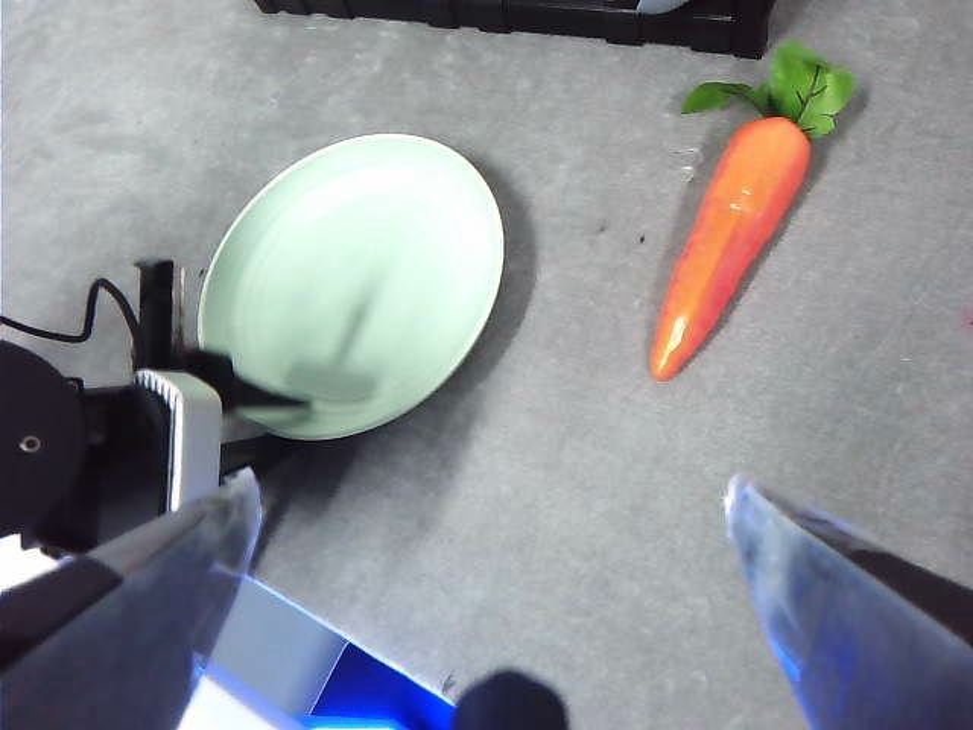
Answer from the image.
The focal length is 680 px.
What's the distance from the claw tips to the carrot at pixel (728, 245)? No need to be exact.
24 cm
